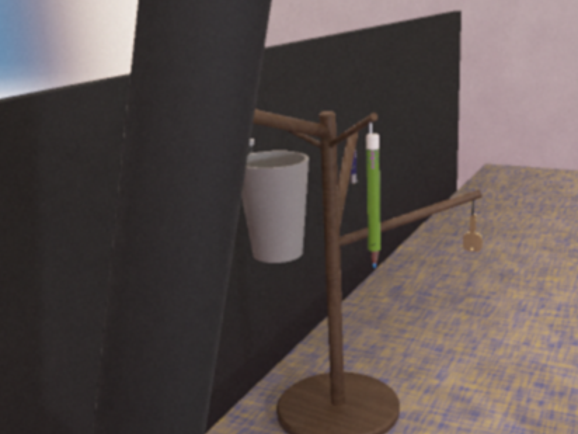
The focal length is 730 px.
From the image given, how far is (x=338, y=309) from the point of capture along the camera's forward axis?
834 millimetres

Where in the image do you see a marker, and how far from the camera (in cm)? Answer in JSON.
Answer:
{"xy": [373, 195], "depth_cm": 69.6}

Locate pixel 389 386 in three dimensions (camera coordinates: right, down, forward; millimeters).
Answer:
(126, 214, 906)

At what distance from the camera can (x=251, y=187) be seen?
26.97 inches

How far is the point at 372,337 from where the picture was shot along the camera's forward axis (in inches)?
41.84

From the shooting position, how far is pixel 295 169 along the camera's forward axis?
679 millimetres

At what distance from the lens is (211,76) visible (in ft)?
1.410

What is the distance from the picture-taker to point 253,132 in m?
1.045

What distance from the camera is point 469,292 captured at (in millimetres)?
1192

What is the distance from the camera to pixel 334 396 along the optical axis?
870 mm

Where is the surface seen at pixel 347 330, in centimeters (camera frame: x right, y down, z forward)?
(8.8, 17.2, 108.9)
